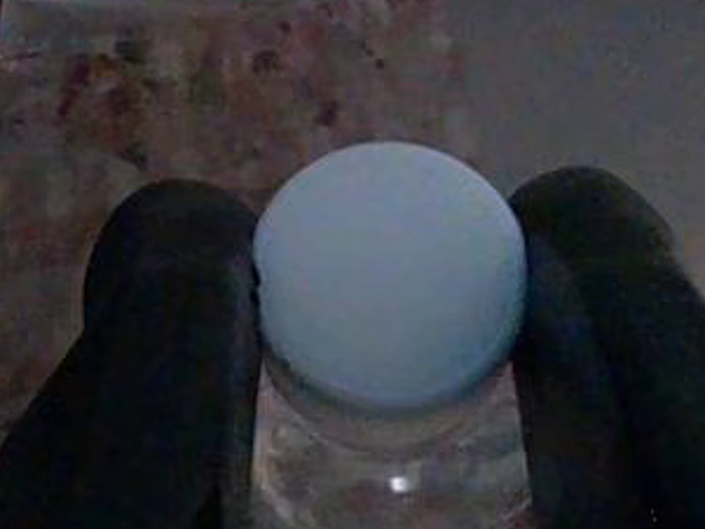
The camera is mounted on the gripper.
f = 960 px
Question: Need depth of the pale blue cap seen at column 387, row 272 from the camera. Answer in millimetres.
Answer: 88 millimetres.

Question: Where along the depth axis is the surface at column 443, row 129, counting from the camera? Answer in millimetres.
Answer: 643 millimetres.

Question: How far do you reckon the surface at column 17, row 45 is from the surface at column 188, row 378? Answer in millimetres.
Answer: 667 millimetres.

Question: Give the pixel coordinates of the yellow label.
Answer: Yellow label not found.

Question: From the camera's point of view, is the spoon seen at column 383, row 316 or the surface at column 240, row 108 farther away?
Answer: Spoon not visible.

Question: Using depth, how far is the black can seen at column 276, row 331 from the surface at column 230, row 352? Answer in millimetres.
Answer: Black can not visible.

